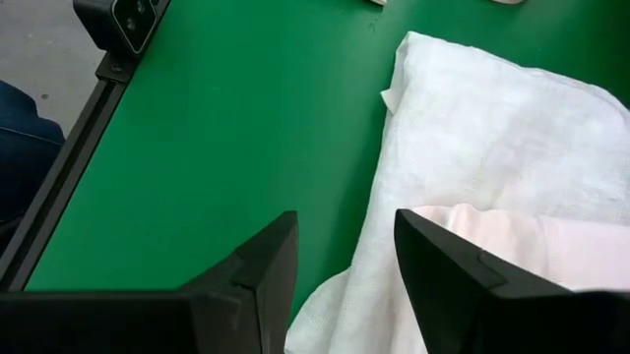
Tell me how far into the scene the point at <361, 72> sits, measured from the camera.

Maybe 29.2 cm.

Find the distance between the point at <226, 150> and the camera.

Depth: 24.2 cm.

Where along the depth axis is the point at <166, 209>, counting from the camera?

21.9 cm.

